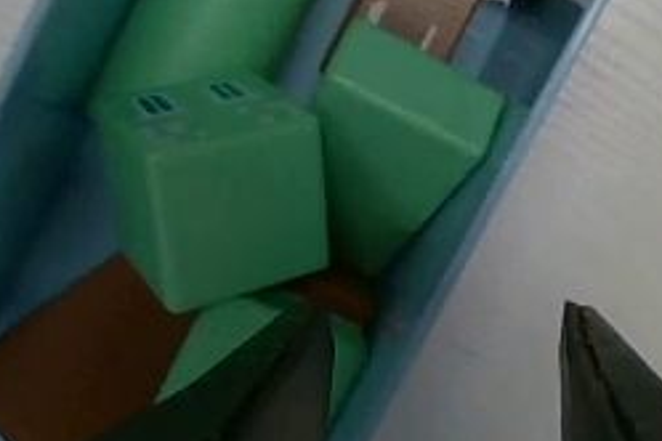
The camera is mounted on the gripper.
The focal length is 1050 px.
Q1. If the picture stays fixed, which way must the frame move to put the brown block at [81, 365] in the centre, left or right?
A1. Left

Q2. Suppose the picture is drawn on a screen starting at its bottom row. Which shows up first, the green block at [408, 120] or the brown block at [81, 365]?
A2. The brown block

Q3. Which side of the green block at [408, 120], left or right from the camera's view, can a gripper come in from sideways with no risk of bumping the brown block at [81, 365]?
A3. Right

